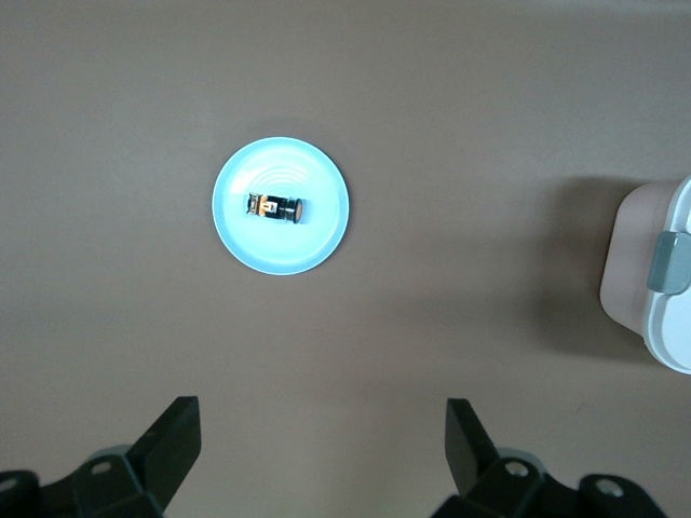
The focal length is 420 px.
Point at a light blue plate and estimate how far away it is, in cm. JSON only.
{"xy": [276, 166], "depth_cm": 57.0}
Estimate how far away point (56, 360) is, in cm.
62.2
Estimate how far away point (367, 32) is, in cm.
55.0
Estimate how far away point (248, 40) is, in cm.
55.3
